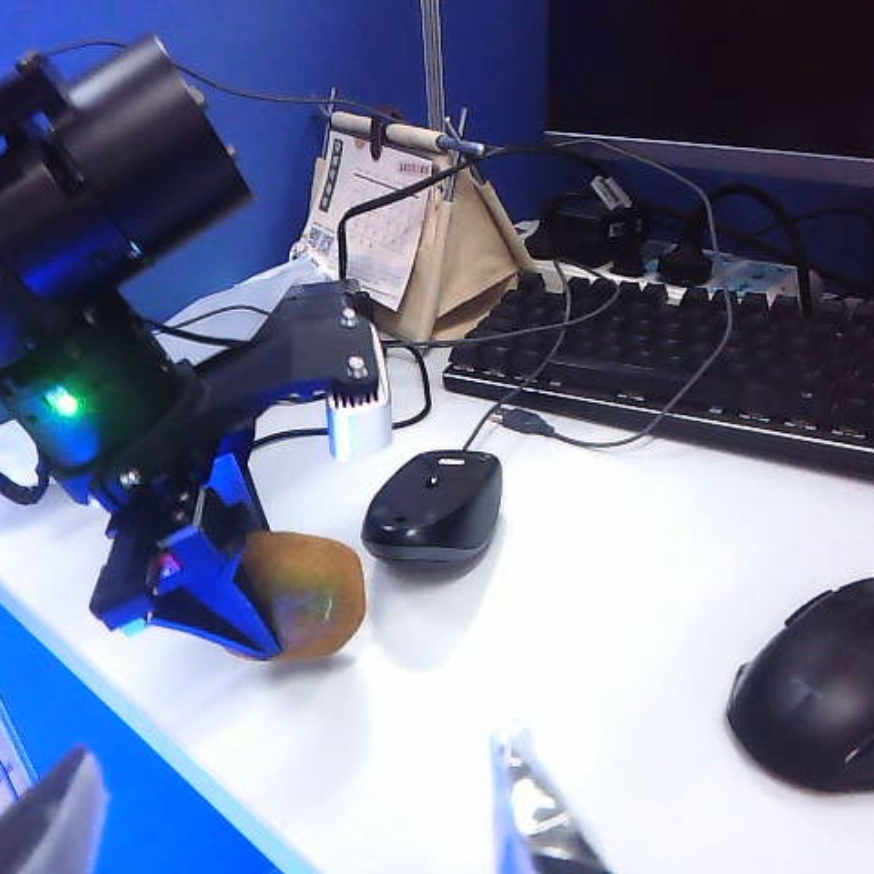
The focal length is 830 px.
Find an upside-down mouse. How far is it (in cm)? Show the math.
Location: (436, 505)
Endpoints: (371, 502), (498, 515)
Size in the image = sqrt((498 - 371)^2 + (515 - 502)^2) = 128 px
True size: about 6.7 cm
Depth = focal length * true size / size in the image = 830 * 6.7 / 128 = 43.4 cm
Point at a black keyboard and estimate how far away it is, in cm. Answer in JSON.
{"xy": [727, 376], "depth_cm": 48.7}
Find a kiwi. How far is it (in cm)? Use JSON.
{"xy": [310, 596], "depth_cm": 33.7}
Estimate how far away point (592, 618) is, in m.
0.385
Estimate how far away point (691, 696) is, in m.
0.344
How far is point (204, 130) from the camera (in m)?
0.257
